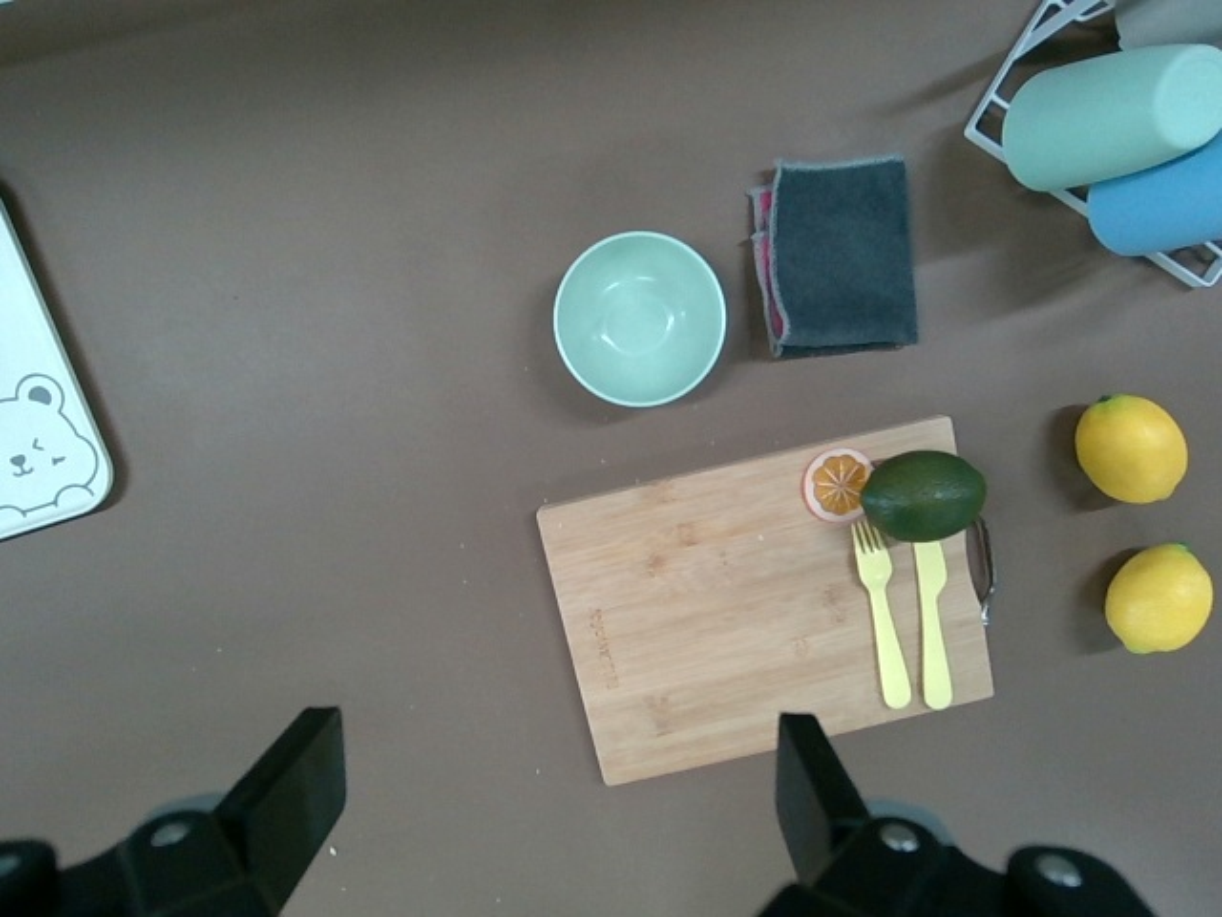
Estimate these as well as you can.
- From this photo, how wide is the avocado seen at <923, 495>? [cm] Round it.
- 8 cm.
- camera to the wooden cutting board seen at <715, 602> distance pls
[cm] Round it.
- 58 cm.
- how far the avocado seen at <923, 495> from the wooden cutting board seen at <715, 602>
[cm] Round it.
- 18 cm.
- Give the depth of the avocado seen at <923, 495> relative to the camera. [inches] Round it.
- 20 in.
